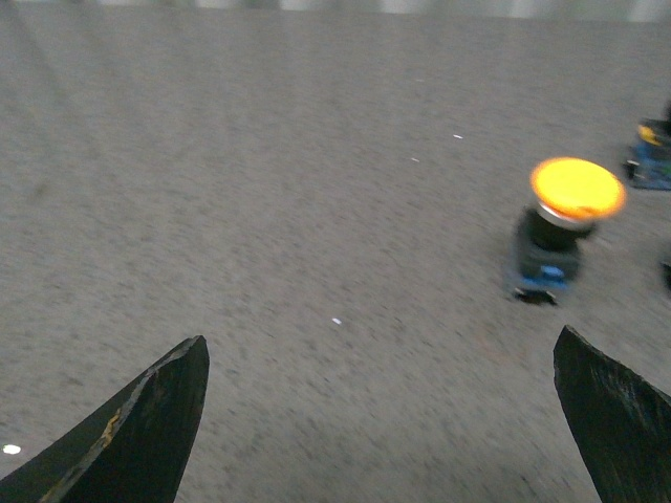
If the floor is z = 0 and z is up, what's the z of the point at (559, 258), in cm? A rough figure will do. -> 4
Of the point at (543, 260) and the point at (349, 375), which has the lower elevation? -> point at (349, 375)
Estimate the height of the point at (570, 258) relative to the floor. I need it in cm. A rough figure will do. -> 4
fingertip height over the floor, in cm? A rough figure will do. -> 12
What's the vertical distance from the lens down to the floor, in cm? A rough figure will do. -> 20
